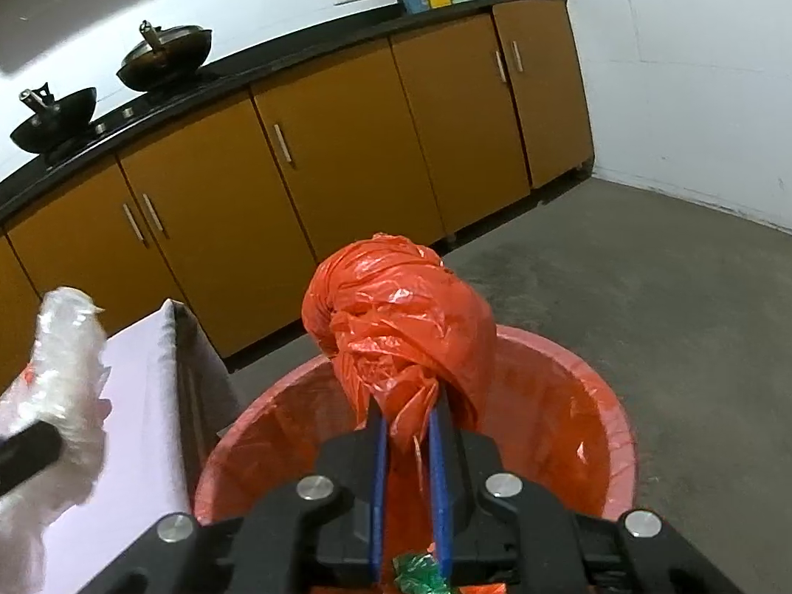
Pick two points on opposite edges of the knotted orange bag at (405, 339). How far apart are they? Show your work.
Physical size: about 4.6 cm
Opposite edges: (336, 378), (482, 298)
Apparent size = sqrt((482 - 336)^2 + (378 - 298)^2) = 166 px
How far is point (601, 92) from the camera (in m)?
1.45
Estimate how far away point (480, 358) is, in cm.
11.7
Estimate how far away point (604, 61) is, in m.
1.36
